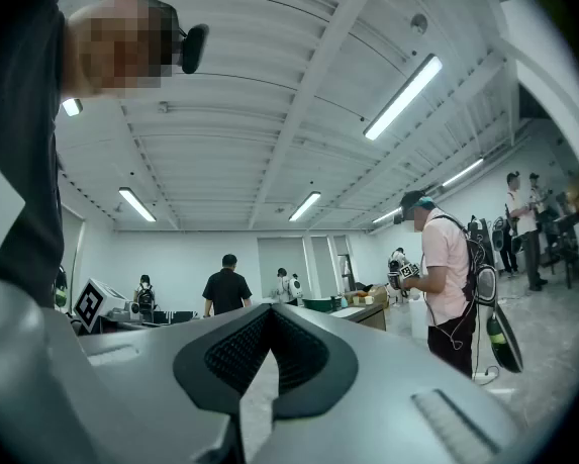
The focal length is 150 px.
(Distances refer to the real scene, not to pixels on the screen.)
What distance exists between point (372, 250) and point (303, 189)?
396.4cm

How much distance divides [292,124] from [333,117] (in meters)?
0.548

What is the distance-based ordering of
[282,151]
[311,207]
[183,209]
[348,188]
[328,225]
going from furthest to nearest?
1. [328,225]
2. [311,207]
3. [348,188]
4. [183,209]
5. [282,151]

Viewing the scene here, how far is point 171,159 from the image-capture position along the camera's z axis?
5.051 feet

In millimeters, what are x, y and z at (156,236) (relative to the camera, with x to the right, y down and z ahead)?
(-3193, 110, 2882)

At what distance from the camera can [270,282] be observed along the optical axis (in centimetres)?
384.8

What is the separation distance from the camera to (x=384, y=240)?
5.068 meters

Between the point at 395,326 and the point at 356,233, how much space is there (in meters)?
3.585

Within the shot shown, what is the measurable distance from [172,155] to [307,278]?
418.6 centimetres

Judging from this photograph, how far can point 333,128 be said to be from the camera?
5.448 ft

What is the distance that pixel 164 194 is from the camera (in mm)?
2108

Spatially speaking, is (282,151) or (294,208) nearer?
(282,151)

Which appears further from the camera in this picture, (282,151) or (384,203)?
(384,203)

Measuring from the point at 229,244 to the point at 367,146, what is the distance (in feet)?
11.597

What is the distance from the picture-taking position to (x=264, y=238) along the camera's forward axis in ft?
13.683

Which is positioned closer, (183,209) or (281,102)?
(281,102)

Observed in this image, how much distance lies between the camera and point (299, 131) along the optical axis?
5.426ft

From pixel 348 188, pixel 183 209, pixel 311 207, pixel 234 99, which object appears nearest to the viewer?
pixel 234 99

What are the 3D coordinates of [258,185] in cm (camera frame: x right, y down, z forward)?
(-53.5, -80.7, 252.6)

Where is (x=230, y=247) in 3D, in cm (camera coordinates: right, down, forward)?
(-147.4, 38.8, 365.1)

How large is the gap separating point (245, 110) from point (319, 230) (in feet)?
13.332

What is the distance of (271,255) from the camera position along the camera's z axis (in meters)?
4.115

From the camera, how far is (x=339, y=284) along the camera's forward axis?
452.6cm
